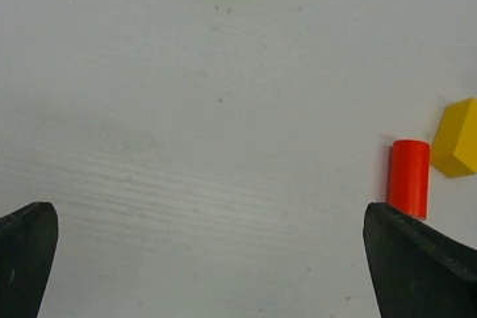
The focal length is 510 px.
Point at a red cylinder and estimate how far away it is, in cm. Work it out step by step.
Position in the image: (410, 154)
Endpoints: (390, 178), (428, 179)
Span in pixels = √((428 − 390)² + (179 − 178)²) = 38 px
Physical span ≈ 2.3 cm
Distance from the camera = focal length × physical span ÷ span in pixels = 510 × 2.3 ÷ 38 = 30.9 cm
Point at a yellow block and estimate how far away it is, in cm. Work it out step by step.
Position in the image: (465, 128)
Endpoints: (450, 176), (473, 99)
Span in pixels = √((473 − 450)² + (176 − 99)²) = 80 px
Physical span ≈ 5.5 cm
Distance from the camera = focal length × physical span ÷ span in pixels = 510 × 5.5 ÷ 80 = 35.1 cm
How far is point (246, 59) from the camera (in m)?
0.31
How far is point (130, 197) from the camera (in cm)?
26.4
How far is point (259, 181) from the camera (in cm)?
29.7
